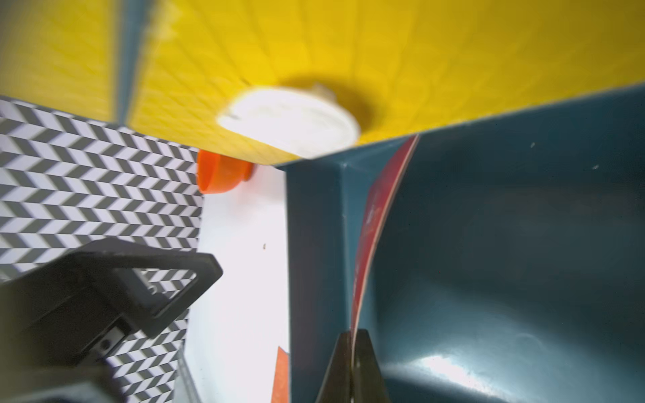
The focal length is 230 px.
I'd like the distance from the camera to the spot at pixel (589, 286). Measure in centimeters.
Roughly 10.1 cm.
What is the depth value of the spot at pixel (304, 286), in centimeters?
Roughly 17.1 cm.
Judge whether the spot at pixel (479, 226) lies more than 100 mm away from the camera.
Yes.
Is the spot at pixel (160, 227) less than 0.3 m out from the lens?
No.
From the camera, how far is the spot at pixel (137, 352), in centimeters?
Roughly 54.5 cm.
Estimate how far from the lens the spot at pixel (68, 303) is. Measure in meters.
Roughly 0.128 m.
